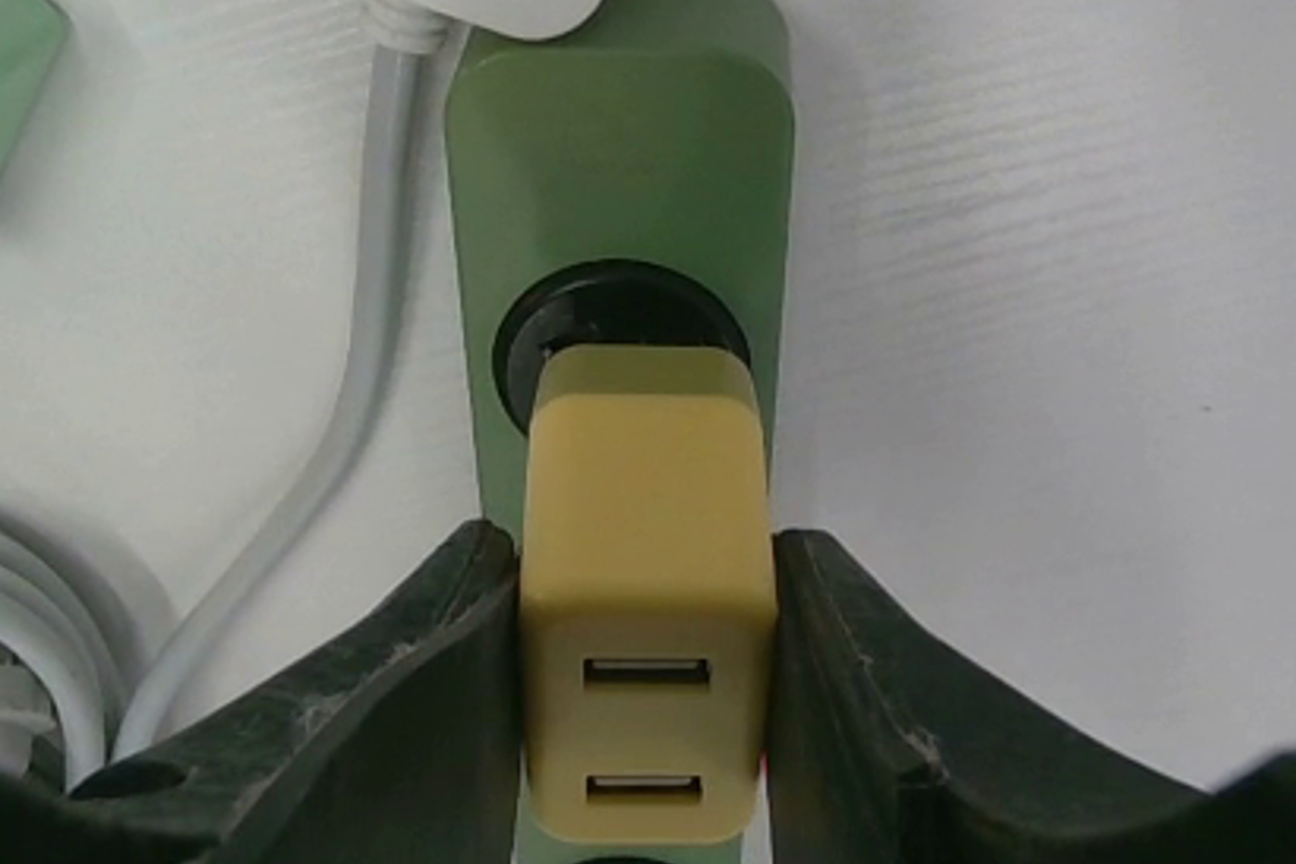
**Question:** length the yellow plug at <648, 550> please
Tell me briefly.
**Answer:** Maybe 2.2 in.

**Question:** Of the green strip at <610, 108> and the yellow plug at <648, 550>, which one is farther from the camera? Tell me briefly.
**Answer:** That's the green strip.

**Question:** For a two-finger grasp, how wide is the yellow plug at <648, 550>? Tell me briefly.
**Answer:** That'd be about 1.0 in.

